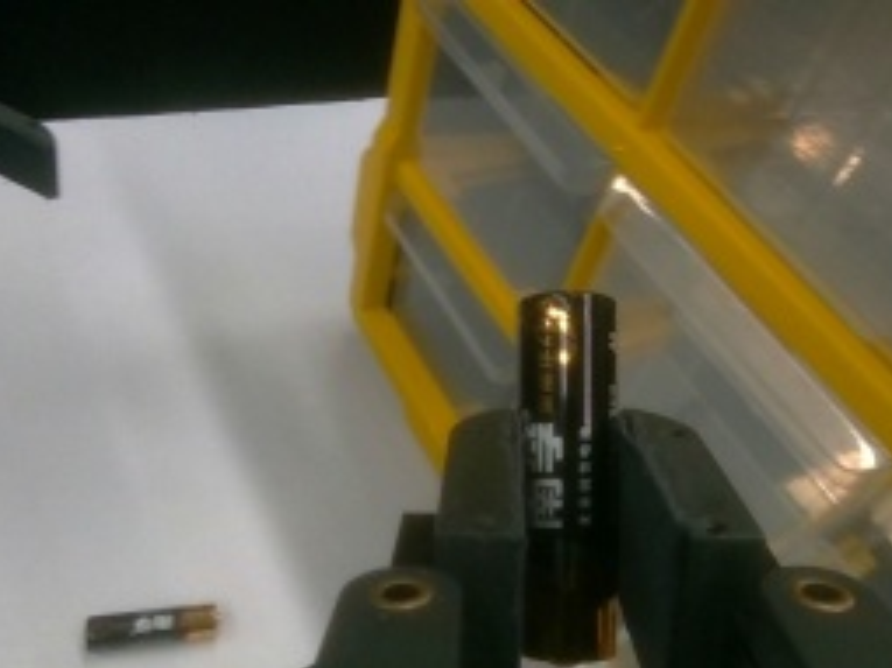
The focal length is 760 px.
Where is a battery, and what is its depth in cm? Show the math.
Pixel: (564, 320)
Edge pixels: (566, 292), (566, 662)
Span in pixels = 662 - 292 = 370 px
Actual span ≈ 4.8 cm
Distance from the camera = focal length · actual span / span in pixels = 760 · 4.8 / 370 = 9.9 cm
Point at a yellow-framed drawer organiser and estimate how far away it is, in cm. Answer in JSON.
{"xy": [890, 197], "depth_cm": 17.8}
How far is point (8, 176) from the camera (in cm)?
26.4
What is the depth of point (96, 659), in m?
0.298
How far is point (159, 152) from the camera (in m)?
0.486
